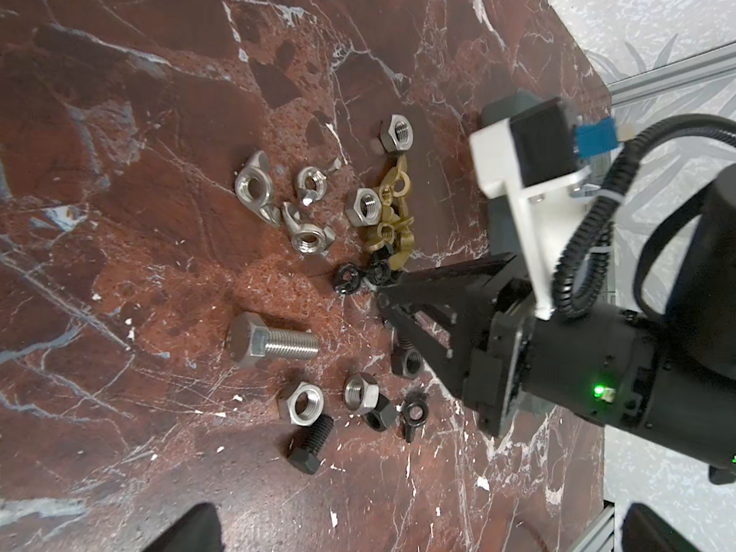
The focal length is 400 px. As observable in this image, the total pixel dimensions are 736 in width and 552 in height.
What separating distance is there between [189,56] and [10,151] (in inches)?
3.47

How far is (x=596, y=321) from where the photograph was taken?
0.179 m

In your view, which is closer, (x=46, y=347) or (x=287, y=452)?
(x=46, y=347)

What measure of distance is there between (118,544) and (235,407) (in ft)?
0.234

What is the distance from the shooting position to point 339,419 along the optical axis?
0.897 feet

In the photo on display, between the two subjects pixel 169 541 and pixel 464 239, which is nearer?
pixel 169 541

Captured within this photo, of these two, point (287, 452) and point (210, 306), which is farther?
point (287, 452)

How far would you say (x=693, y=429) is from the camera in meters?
0.151

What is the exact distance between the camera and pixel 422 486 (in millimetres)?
325

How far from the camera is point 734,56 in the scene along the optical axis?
1.894 ft

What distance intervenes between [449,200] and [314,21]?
165 millimetres

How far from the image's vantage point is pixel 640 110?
0.691 metres

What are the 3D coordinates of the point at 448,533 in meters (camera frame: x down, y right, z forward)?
(0.221, 0.074, 0.344)

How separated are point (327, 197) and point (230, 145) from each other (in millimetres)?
65

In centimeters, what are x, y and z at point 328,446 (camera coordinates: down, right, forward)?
(10.7, -2.5, 26.7)

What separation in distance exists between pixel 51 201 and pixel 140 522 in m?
0.139

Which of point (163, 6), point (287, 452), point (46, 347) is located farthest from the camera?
point (287, 452)

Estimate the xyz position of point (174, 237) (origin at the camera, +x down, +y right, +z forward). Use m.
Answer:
(-0.017, -0.093, 0.214)

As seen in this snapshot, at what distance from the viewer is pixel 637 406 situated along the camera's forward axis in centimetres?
16.4

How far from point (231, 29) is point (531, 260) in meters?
0.200

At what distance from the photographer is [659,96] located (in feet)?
2.196

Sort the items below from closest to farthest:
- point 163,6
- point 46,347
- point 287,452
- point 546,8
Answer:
point 46,347 < point 163,6 < point 287,452 < point 546,8

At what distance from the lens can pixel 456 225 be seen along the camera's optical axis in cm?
36.7
